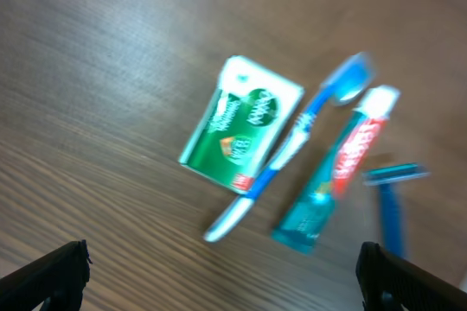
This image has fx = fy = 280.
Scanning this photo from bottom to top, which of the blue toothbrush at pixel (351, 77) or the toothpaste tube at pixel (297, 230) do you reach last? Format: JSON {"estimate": "the blue toothbrush"}
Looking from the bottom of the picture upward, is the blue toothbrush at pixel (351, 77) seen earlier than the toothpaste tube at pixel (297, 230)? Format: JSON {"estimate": "no"}
